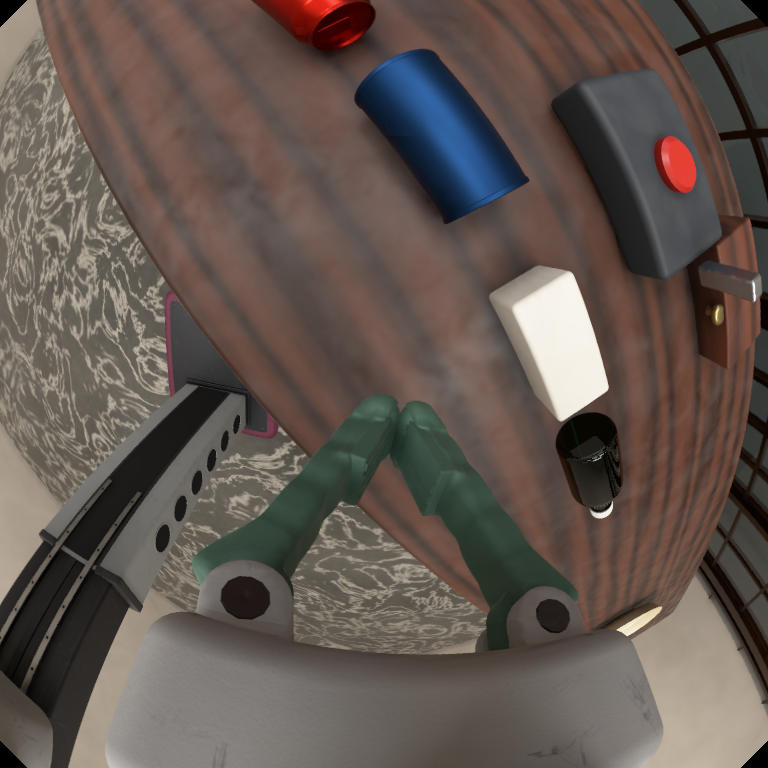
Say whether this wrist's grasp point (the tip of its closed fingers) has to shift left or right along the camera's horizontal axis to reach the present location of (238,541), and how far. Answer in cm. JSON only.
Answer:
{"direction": "left", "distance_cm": 3.6}

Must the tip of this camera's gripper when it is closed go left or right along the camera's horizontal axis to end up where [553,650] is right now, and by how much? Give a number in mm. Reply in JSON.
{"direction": "right", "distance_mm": 24}

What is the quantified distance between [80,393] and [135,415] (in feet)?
1.431

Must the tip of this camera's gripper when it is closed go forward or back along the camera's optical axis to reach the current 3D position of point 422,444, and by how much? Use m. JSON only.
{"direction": "back", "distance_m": 0.027}

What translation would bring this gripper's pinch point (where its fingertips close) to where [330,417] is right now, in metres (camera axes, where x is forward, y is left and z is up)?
(0.125, 0.049, -0.010)

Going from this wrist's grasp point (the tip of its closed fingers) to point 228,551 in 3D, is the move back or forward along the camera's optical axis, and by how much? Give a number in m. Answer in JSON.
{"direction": "back", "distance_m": 0.080}

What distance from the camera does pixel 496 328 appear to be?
0.229 meters

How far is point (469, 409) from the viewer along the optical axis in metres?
0.258

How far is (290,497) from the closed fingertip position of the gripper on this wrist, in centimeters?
6.8

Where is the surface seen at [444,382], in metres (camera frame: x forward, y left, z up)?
(0.248, -0.048, 0.001)

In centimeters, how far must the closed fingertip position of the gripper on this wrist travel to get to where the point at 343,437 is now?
3.6

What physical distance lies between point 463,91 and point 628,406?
31.5 centimetres

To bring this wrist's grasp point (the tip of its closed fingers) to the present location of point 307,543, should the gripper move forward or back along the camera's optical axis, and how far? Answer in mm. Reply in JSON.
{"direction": "back", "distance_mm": 61}

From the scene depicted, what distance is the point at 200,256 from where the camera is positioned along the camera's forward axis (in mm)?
202

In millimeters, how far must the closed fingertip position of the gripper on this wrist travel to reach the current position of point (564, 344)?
130

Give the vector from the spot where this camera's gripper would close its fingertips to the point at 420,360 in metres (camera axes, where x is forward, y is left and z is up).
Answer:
(0.105, -0.024, 0.036)

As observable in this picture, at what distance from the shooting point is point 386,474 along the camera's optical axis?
0.938 feet

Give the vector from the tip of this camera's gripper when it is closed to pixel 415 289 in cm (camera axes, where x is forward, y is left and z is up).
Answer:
(8.3, -1.8, 8.5)

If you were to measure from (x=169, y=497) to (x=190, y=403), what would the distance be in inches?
13.36

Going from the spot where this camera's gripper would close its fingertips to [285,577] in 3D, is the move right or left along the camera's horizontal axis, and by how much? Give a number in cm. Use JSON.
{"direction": "left", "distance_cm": 2.5}
